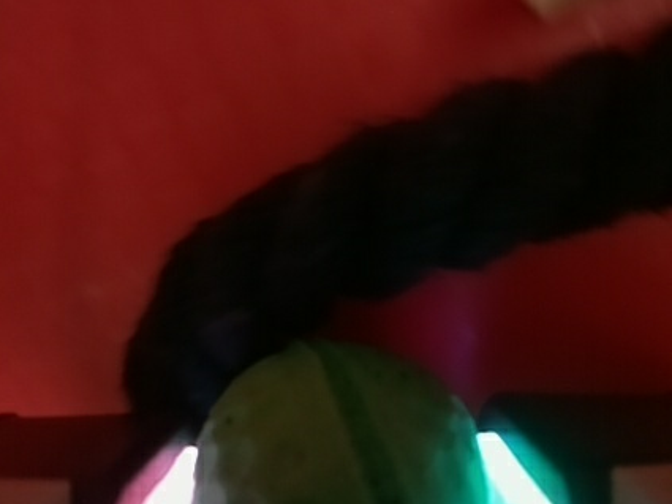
[INFO] camera depth of point 98,179 (mm): 81
[INFO] point 98,179 ↔ point 204,142 distance (mm): 19
[INFO] point 97,37 distance from lens (mm): 76
[INFO] real distance point 106,48 to point 258,111 (mm): 25
[INFO] distance camera to point 106,48 (mm): 76
